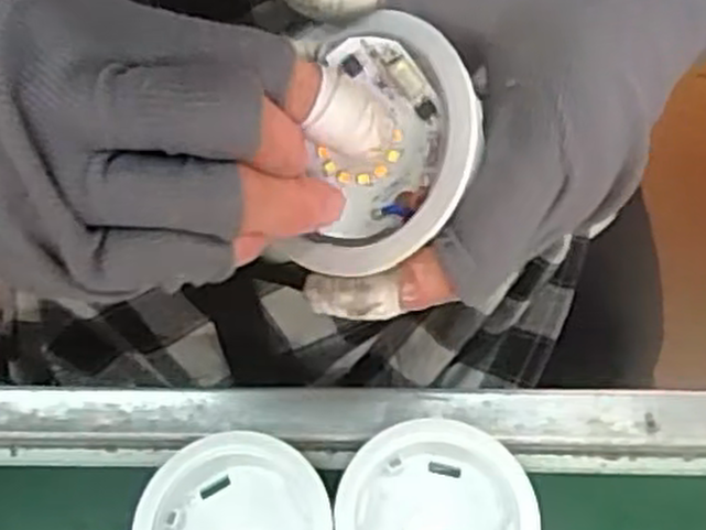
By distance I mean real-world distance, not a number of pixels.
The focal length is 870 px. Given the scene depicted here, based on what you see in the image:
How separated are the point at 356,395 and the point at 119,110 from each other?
0.220 m

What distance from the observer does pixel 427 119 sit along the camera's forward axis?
0.227 metres

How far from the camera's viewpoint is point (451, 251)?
8.77 inches

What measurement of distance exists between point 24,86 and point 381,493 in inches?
9.01

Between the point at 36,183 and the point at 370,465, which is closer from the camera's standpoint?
the point at 36,183

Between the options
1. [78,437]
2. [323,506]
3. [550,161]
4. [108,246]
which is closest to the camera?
[108,246]

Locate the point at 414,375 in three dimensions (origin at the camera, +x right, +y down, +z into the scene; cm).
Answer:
(3.2, 5.7, 46.5)

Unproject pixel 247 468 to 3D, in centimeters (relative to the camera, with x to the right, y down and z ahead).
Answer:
(-4.3, 8.1, 35.5)

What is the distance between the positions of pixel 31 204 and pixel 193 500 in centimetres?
19.7

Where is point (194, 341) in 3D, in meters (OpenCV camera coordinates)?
(-0.075, 0.035, 0.414)

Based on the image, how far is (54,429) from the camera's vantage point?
14.24 inches

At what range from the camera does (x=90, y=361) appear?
1.521ft

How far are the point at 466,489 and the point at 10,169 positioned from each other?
23.3 centimetres

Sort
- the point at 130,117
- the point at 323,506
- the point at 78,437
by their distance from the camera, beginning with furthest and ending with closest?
the point at 78,437, the point at 323,506, the point at 130,117

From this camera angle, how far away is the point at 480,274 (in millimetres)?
224

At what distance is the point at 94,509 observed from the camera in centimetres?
36.2

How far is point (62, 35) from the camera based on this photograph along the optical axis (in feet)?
0.590

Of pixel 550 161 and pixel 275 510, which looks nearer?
pixel 550 161

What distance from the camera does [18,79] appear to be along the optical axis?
177 mm

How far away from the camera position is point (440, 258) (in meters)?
0.225

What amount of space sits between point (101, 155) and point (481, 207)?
9.5 cm

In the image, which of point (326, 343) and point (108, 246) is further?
point (326, 343)

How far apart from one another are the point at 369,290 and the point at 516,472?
13.8cm
